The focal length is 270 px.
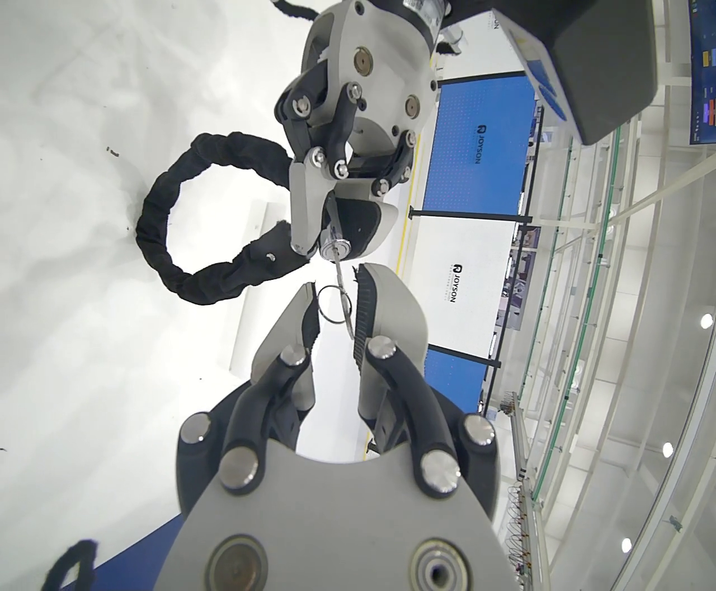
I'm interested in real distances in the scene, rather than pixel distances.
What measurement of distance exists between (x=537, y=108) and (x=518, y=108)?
0.240m

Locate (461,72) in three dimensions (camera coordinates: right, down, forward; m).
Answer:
(1.395, -2.585, 3.072)

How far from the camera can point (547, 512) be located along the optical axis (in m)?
4.867

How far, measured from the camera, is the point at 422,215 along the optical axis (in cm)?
344.2

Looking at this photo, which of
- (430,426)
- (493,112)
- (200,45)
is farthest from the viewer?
(493,112)

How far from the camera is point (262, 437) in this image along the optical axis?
0.063 m

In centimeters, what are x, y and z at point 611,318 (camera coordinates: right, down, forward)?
(438.1, 54.6, 408.7)

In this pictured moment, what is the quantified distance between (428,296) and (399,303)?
3.378 m

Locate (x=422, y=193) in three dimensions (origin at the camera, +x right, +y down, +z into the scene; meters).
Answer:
(0.959, -1.187, 3.422)

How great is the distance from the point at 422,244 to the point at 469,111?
1.702 metres

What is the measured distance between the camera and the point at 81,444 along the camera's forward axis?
282 mm

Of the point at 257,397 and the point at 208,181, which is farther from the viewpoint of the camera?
the point at 208,181

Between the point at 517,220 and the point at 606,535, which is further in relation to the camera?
the point at 606,535

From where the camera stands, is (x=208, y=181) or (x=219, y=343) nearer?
(x=208, y=181)

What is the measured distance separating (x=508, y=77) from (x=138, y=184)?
403.4 centimetres

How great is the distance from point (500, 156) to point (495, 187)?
13.76 inches

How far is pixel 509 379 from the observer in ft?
18.231

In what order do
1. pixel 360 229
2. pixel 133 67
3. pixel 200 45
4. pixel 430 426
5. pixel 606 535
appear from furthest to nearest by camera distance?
pixel 606 535
pixel 200 45
pixel 133 67
pixel 360 229
pixel 430 426

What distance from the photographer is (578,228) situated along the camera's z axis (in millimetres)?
4202

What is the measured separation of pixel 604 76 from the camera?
0.077 metres

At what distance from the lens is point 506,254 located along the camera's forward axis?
305.4cm

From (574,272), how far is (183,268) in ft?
19.048

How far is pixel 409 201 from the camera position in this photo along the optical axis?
10.501 ft
